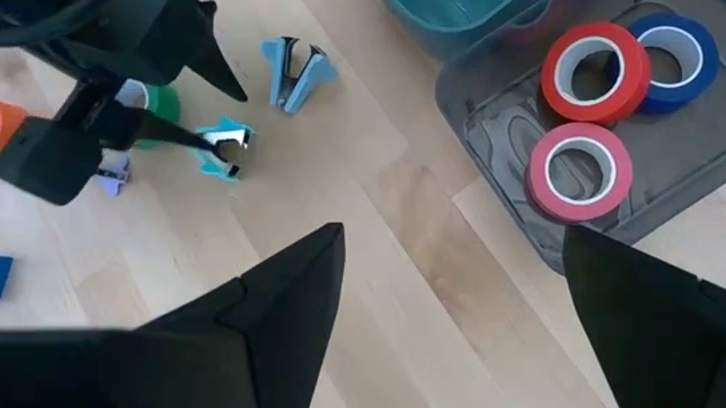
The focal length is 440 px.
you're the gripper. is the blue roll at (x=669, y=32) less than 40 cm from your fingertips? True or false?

true

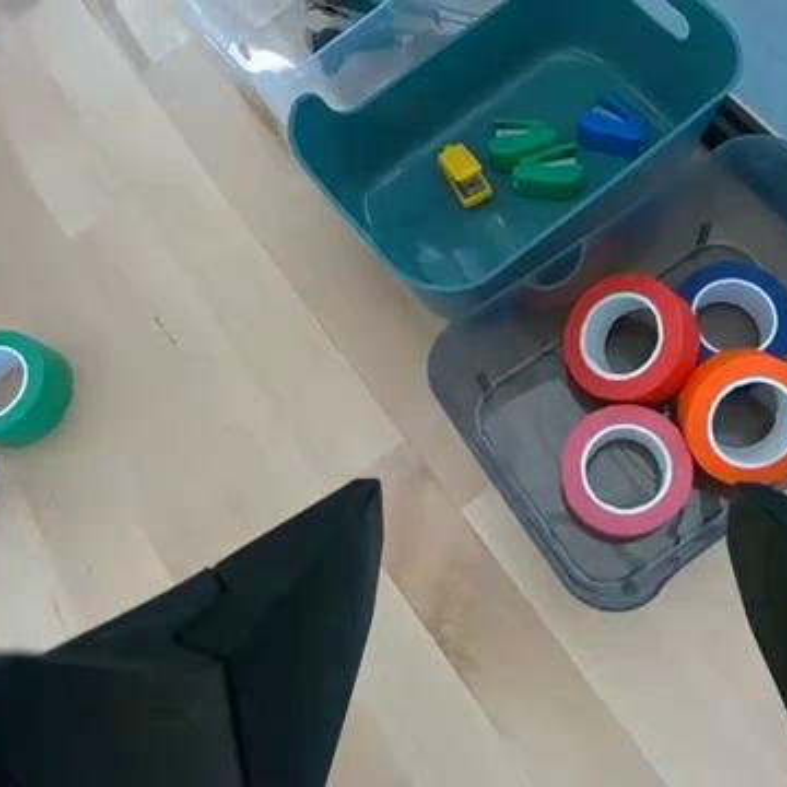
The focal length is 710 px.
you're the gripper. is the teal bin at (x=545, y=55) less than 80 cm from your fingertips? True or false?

true

